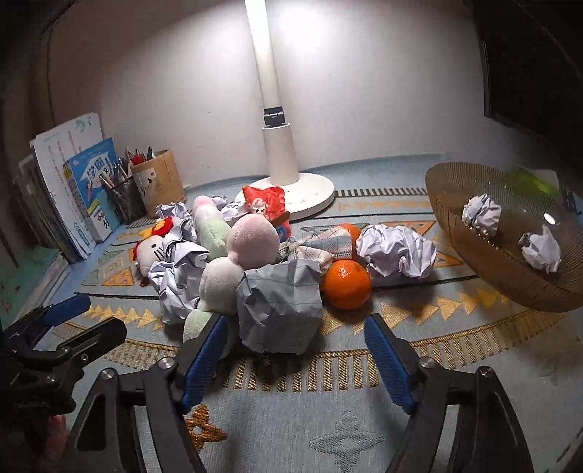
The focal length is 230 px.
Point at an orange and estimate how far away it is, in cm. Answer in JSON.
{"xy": [346, 286], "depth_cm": 16.4}
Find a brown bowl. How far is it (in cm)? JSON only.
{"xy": [456, 218], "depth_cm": 14.2}
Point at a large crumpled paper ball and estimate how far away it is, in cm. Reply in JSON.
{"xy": [279, 307], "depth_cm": 13.3}
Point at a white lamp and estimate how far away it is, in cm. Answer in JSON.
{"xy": [279, 153], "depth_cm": 32.8}
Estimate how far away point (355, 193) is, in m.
0.34
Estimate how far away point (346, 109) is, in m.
0.34
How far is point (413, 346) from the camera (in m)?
0.14
